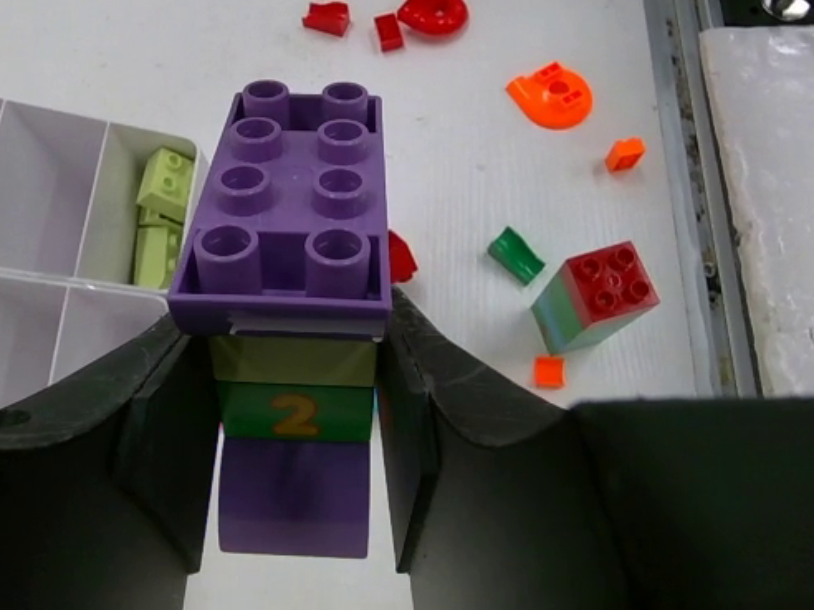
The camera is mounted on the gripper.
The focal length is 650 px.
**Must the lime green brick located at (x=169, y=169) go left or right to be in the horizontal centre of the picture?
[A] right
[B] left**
A

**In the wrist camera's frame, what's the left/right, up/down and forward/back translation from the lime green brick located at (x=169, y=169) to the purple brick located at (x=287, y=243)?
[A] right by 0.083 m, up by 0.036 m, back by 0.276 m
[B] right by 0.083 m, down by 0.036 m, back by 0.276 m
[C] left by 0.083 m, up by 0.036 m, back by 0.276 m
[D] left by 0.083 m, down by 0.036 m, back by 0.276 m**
B

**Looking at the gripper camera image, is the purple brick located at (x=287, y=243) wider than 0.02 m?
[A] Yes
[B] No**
A

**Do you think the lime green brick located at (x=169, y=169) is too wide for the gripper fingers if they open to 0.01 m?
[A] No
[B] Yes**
B

